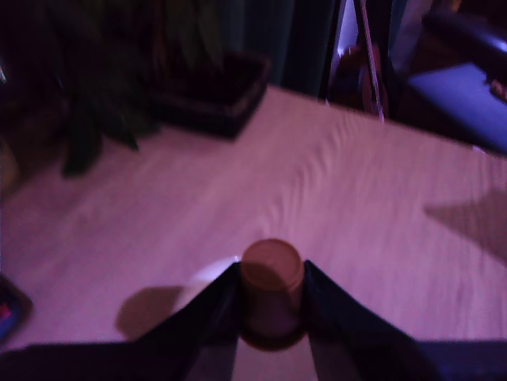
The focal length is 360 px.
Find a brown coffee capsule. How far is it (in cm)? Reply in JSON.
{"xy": [272, 267], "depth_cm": 10.6}
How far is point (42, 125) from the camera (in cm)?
40.2
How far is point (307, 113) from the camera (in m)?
0.436
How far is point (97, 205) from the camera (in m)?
0.334
